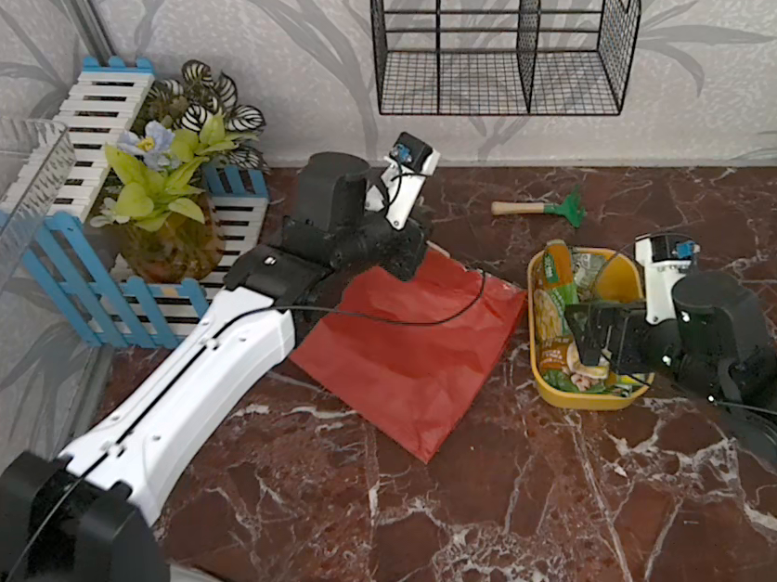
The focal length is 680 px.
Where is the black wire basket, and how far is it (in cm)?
(453, 33), 106.2 cm
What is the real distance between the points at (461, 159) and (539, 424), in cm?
52.4
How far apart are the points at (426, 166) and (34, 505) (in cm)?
43.4
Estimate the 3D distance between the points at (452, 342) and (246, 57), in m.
0.58
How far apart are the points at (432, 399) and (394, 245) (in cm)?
29.1
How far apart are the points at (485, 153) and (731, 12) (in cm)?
46.8
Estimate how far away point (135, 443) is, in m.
0.45
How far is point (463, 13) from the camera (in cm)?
105.3
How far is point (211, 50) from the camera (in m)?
1.09
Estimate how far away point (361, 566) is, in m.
0.81
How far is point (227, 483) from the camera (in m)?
0.87
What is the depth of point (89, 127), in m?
0.88
